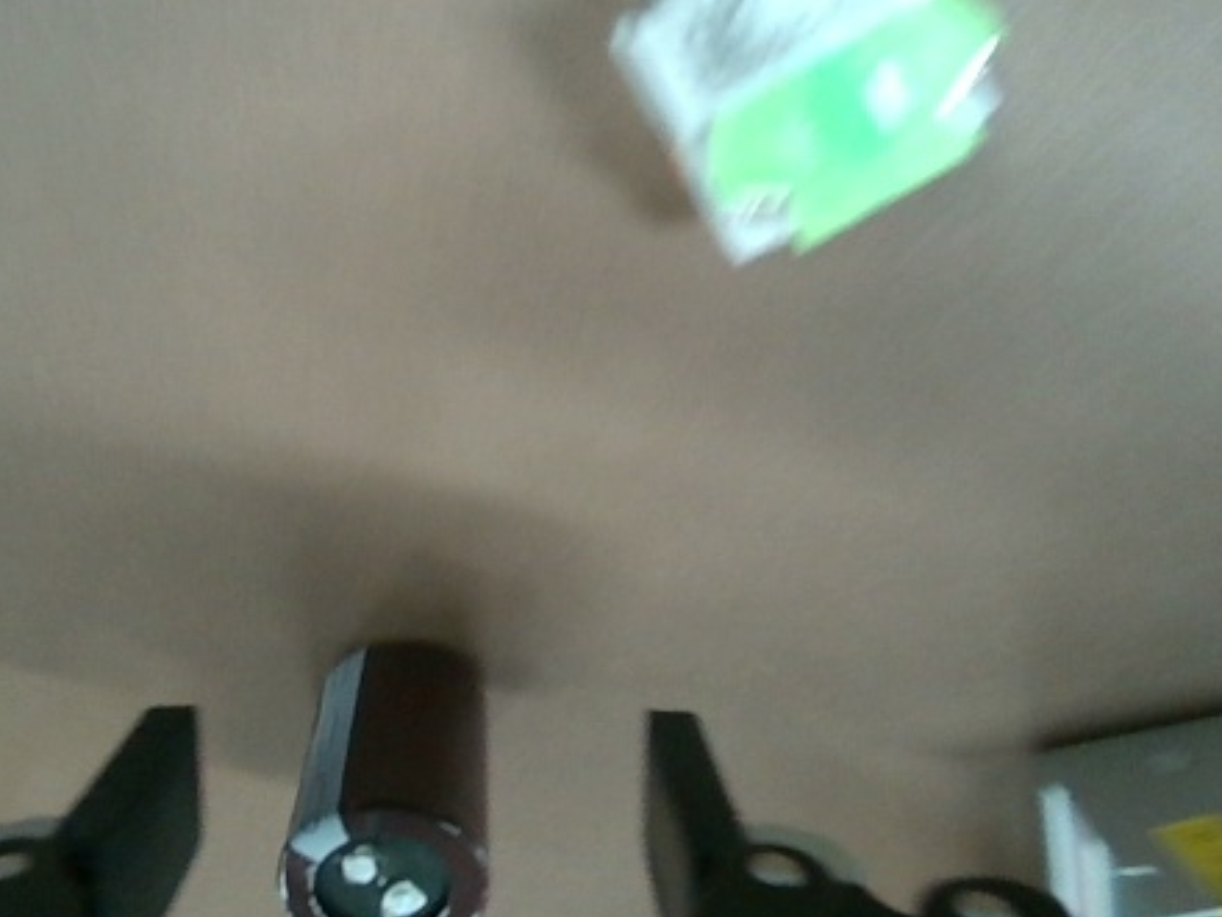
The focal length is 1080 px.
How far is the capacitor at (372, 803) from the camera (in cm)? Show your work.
Actual span ≈ 2.7 cm
Endpoints: (298, 803), (484, 803)
Apparent span = 484 - 298 = 186 px
Depth = focal length × actual span / apparent span = 1080 × 2.7 / 186 = 15.7 cm
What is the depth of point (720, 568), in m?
0.180
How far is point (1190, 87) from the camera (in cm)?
15.3
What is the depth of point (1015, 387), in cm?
16.9
